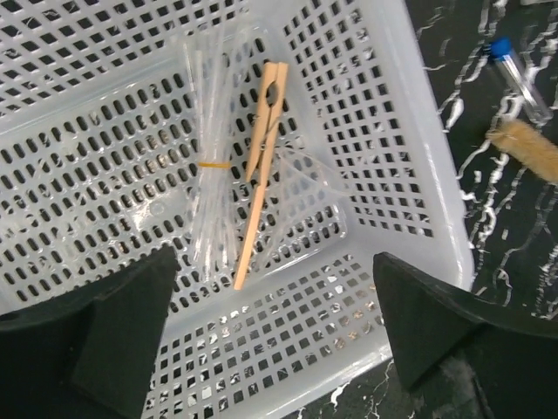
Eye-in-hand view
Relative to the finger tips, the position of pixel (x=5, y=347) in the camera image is lower.
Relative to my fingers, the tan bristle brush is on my right.
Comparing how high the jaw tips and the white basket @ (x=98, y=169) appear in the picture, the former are lower.
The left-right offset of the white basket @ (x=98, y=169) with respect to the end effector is 13.5 cm to the left.
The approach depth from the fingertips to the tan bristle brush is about 16.0 cm.
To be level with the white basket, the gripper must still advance 10.5 cm.
